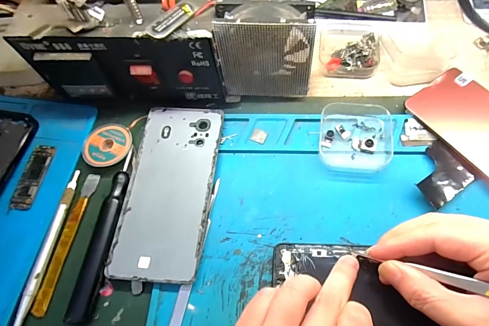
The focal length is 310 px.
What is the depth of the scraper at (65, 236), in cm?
26.5
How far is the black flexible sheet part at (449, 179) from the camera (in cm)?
27.0
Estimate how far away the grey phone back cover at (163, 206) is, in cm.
27.5
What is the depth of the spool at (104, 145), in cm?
29.2
